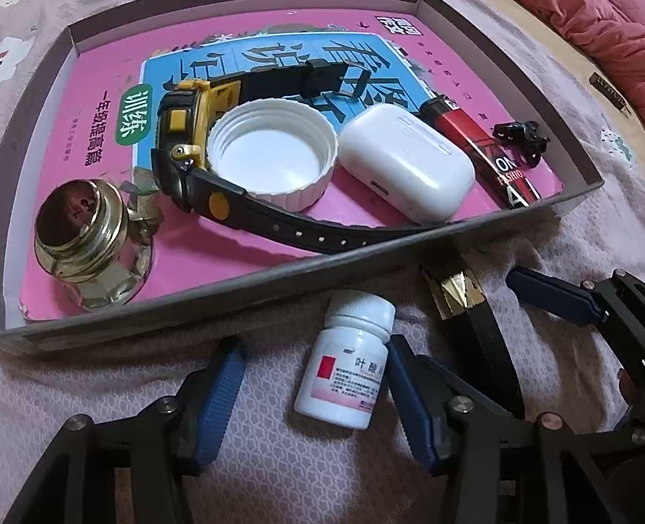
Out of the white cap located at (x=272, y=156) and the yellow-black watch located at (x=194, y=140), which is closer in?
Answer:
It looks like the yellow-black watch is nearer.
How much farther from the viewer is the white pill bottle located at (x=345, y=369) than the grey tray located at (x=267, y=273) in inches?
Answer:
Looks like 0.8 inches.
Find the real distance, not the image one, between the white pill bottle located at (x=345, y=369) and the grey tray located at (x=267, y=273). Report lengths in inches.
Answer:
I get 1.7 inches.
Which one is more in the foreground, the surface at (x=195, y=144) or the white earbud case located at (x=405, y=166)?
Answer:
It's the surface at (x=195, y=144).
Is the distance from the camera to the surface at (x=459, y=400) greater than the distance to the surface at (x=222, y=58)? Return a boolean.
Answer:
false
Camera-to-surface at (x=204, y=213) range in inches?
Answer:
Somewhere near 4.1 inches.
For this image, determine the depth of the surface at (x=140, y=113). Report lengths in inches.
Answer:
Its depth is about 5.3 inches.
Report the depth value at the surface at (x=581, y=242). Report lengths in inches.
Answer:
6.1 inches, roughly.
